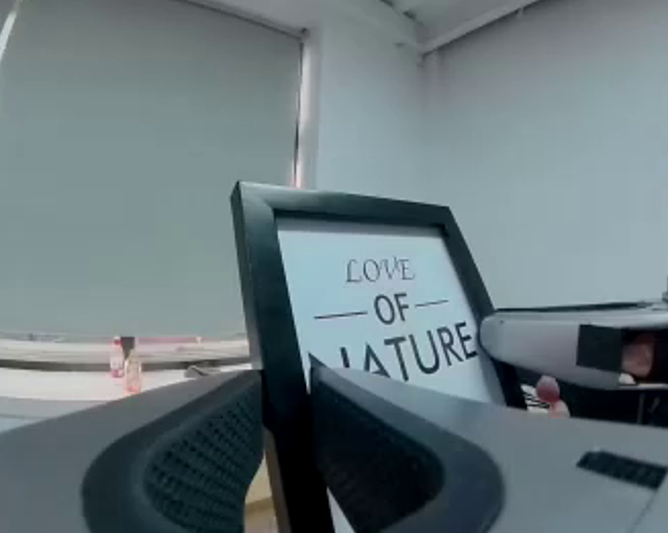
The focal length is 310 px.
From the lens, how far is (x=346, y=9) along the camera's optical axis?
184.4cm

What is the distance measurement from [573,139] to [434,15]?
160.4 centimetres

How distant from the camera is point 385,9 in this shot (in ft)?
6.723

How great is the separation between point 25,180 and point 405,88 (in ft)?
9.277

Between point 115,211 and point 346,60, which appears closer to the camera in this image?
point 115,211

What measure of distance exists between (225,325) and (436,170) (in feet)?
6.950

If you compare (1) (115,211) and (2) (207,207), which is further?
(2) (207,207)

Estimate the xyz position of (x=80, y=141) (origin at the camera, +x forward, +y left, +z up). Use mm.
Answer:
(1271, 1394, 659)

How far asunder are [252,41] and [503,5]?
6.454 feet

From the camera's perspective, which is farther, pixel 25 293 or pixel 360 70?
pixel 360 70

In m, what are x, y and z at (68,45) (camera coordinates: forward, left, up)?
(1.101, 1.517, 1.245)

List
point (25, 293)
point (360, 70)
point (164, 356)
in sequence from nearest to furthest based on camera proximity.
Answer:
point (25, 293) → point (164, 356) → point (360, 70)

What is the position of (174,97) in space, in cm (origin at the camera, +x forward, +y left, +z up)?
(154.1, 96.2, 102.7)

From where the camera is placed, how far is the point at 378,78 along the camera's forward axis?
7.176 ft

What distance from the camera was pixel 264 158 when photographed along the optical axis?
6.400ft

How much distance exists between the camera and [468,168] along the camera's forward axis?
2.386 meters

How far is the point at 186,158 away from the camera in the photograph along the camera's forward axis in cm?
164.7

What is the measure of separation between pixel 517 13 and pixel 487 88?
70.3cm

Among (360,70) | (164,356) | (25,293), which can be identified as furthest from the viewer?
(360,70)

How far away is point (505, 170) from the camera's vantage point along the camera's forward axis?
2.177m

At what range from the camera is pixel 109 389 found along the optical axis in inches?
52.93

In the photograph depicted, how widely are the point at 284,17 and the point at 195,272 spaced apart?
195.0cm

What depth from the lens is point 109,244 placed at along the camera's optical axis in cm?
145.2
